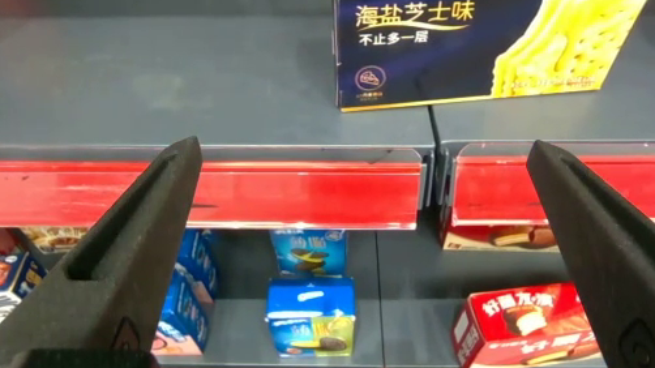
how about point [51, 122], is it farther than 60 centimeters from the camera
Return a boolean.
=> False
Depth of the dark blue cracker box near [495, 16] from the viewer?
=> ~21.2 centimeters.
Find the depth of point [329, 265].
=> ~57.5 centimeters.
